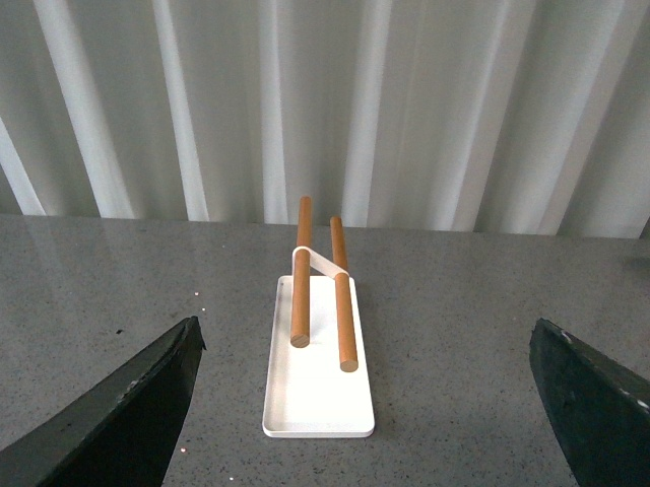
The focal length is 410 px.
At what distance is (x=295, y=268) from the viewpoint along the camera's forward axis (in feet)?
1.255

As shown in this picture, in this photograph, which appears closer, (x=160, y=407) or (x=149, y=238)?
(x=160, y=407)

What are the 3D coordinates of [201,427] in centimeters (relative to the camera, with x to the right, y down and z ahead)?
(-11.7, 17.0, 38.4)

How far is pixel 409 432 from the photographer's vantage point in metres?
0.387

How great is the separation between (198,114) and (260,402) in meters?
0.435

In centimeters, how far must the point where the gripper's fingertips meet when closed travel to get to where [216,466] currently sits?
31.8

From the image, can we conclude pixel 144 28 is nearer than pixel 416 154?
Yes

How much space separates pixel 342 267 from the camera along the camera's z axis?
42.6 cm

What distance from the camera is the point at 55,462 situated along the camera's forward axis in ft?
0.187

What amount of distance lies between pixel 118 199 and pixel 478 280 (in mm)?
618

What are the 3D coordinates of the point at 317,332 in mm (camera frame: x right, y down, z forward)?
(-9, 101, 495)

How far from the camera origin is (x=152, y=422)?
0.077 m

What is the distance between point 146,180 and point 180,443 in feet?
1.646

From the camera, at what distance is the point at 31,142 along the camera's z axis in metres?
0.661

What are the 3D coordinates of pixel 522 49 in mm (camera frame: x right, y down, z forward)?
(288, -293, 586)

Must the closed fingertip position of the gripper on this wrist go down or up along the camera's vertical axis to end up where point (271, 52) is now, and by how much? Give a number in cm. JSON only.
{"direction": "up", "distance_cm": 30.0}

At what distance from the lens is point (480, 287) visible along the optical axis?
59.9cm

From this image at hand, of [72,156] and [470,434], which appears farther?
[72,156]

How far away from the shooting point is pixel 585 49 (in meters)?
0.570

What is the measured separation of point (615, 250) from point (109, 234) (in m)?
0.890

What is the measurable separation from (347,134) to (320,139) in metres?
0.046

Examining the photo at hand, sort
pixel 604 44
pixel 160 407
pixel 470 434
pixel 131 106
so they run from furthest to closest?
pixel 131 106, pixel 604 44, pixel 470 434, pixel 160 407

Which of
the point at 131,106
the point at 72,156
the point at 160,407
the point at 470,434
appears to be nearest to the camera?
the point at 160,407

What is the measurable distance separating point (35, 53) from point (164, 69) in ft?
0.674

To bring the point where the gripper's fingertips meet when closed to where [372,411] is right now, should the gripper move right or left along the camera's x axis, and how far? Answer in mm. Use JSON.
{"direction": "right", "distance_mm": 38}

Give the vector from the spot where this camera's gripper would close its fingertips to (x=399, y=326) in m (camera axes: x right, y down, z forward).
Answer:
(0.086, 0.076, 0.416)

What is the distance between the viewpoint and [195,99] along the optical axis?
603 millimetres
